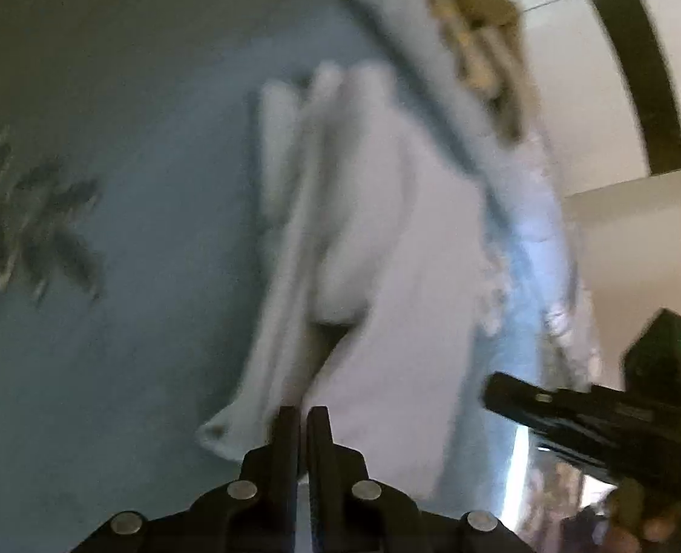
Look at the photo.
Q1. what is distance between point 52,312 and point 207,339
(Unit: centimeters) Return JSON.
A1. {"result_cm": 6.3}

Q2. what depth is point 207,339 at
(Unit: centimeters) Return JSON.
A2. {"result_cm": 14.1}

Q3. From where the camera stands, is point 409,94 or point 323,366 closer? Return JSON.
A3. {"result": "point 323,366"}

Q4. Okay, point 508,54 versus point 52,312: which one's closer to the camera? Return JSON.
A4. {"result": "point 52,312"}

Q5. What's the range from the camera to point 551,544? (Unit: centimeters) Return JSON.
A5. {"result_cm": 46.3}

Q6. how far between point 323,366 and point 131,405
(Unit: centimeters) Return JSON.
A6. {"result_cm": 9.3}

